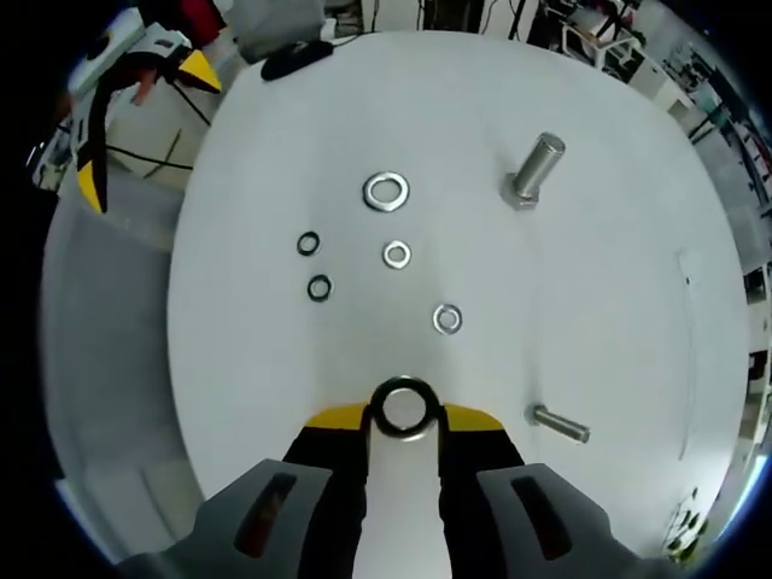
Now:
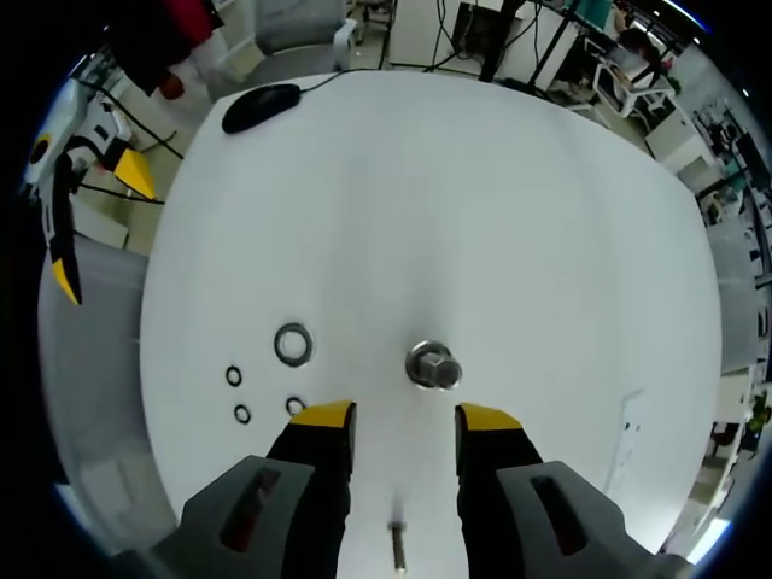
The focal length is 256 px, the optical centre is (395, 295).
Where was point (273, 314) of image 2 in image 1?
[355, 174]
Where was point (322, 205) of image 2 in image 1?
[383, 101]
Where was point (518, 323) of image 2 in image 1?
[570, 172]
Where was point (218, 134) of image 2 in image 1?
[257, 80]
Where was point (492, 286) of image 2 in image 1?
hidden
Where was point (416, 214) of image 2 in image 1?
[464, 103]
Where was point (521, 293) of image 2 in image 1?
[563, 153]
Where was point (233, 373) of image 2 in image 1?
[309, 241]
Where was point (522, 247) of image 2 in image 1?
[550, 126]
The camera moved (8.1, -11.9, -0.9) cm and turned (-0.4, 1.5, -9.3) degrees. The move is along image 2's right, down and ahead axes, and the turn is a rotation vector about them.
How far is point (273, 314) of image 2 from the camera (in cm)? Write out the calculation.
Same point in image 1: (355, 174)
Lens distortion: too large to triangulate
Depth by eye: about 19.6 cm
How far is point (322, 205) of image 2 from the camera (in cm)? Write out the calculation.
Same point in image 1: (383, 101)
Lens distortion: too large to triangulate
Depth by eye: about 21.5 cm
